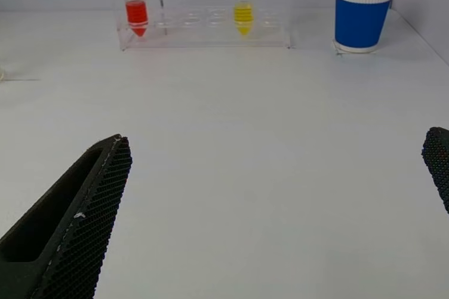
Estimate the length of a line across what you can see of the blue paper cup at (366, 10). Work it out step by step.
Physical size ≈ 6.1 cm
Edges: (335, 10), (386, 11)
Size in pixels = √((386 − 335)² + (11 − 10)²) = 51 px
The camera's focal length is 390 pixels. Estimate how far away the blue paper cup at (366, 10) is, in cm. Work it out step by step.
Distance = focal length × physical size ÷ size in pixels = 390 × 6.1 ÷ 51 = 46.6 cm
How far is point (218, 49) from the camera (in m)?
0.529
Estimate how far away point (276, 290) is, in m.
0.238
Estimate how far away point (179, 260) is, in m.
0.257
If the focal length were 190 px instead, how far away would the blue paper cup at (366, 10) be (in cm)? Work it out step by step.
Distance = focal length × physical size ÷ size in pixels = 190 × 6.1 ÷ 51 = 22.7 cm
